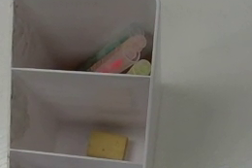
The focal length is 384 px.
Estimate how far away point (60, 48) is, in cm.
30.7
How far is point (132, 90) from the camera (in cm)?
25.5
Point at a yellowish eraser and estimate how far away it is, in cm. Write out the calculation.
Location: (108, 145)
Edge pixels: (88, 143), (127, 148)
Apparent size = √((127 - 88)² + (148 - 143)²) = 39 px
Physical size ≈ 3.3 cm
Depth = focal length × physical size / apparent size = 384 × 3.3 / 39 = 32.5 cm
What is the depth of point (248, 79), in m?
0.334
